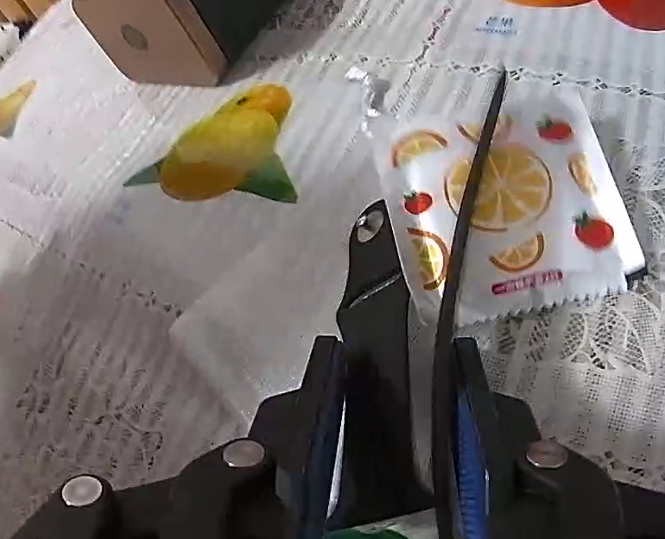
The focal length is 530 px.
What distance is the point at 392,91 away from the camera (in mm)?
188

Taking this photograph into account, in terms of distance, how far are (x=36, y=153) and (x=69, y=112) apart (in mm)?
31

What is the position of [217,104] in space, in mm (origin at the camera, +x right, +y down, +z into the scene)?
(-52, -72, 225)

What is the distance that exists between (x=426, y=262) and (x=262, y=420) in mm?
65

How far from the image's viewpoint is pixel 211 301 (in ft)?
0.565

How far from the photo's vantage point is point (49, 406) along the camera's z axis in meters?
0.179

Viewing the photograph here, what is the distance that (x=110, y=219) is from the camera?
213 mm

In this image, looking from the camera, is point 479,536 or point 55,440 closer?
point 479,536

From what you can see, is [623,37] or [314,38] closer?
[623,37]

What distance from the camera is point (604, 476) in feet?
0.227

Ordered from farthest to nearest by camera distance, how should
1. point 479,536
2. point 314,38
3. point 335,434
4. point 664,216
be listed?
point 314,38 > point 664,216 > point 335,434 > point 479,536

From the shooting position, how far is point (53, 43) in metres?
0.360

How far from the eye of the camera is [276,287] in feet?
0.541

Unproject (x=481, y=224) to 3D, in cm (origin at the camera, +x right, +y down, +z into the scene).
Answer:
(4.0, -1.2, 13.8)

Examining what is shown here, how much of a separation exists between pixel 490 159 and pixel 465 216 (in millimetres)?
21

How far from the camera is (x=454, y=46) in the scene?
7.43 inches

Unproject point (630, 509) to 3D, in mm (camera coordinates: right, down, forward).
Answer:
(44, 39, 67)

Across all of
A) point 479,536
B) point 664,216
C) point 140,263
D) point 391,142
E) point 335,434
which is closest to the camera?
point 479,536

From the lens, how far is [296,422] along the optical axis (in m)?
0.091

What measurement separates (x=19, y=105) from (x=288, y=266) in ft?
0.948

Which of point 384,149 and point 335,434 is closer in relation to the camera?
point 335,434

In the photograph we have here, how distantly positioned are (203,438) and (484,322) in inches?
3.45
